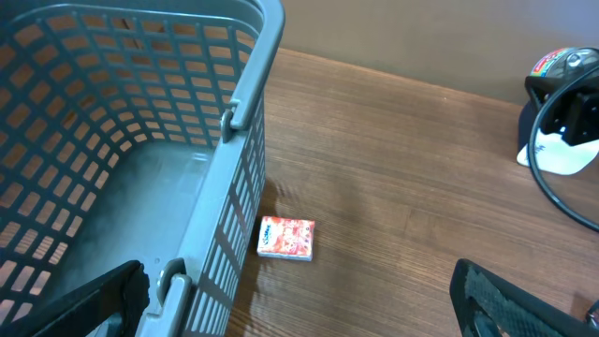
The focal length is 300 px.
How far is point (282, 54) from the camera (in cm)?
65.6
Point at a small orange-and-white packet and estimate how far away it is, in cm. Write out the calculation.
Location: (286, 238)
Edge pixels: (259, 235), (313, 241)
Span in pixels = sqrt((313 - 259)**2 + (241 - 235)**2) = 54 px
Real span ~ 7.2 cm
Distance = focal length * real span / span in pixels = 300 * 7.2 / 54 = 40.0 cm
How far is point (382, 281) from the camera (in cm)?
40.4
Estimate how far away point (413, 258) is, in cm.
41.9
